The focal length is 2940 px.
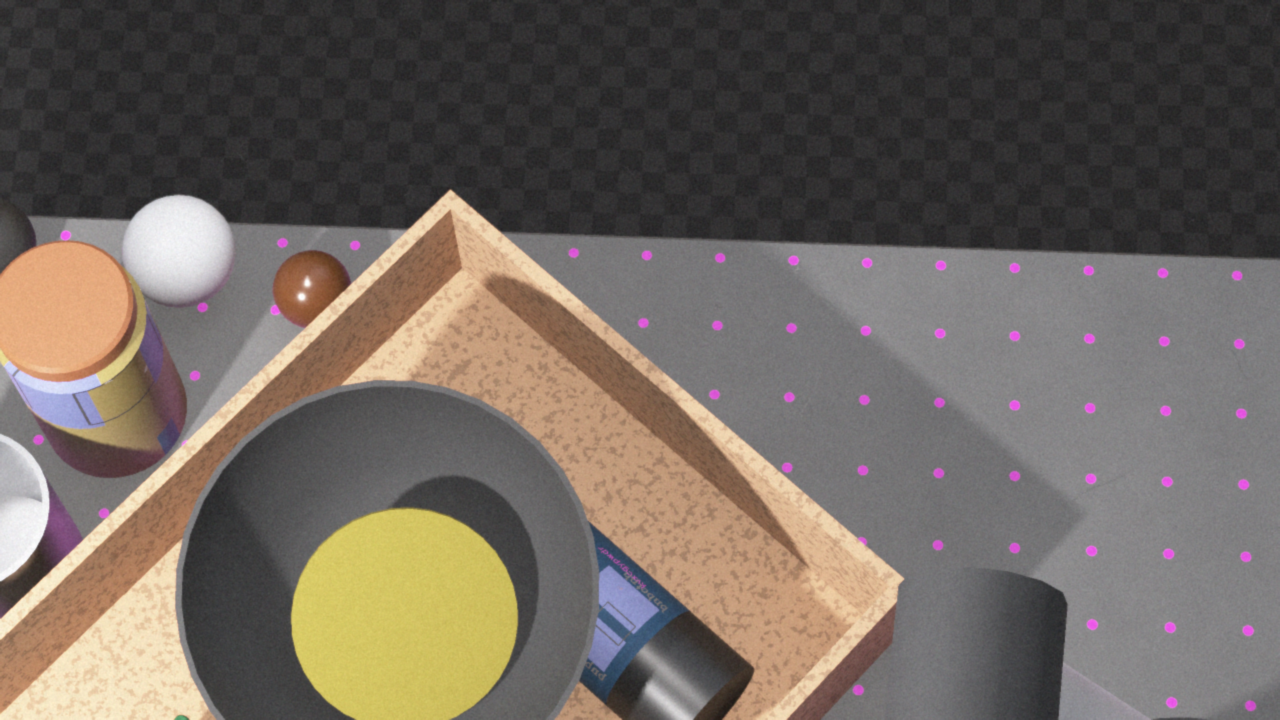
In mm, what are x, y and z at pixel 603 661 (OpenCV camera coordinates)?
(-17, 141, 1371)

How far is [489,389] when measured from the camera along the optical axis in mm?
1480

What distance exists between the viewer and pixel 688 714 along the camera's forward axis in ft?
4.447

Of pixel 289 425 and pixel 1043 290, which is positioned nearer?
pixel 289 425

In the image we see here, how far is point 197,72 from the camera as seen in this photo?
246.9 centimetres

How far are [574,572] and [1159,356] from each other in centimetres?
33.6

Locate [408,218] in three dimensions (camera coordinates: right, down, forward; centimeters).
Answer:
(-19.0, -11.6, 241.3)

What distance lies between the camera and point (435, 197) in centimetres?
242.0

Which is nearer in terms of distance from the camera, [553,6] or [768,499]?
[768,499]

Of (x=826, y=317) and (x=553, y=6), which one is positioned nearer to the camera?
(x=826, y=317)

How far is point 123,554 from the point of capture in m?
1.408

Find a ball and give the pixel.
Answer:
(308, 285)

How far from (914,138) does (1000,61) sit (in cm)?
10.3

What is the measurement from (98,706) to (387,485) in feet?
0.597

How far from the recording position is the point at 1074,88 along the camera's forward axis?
2444mm

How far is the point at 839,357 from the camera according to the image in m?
1.485

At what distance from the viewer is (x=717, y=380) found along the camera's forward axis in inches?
58.35

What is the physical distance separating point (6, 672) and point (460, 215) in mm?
308
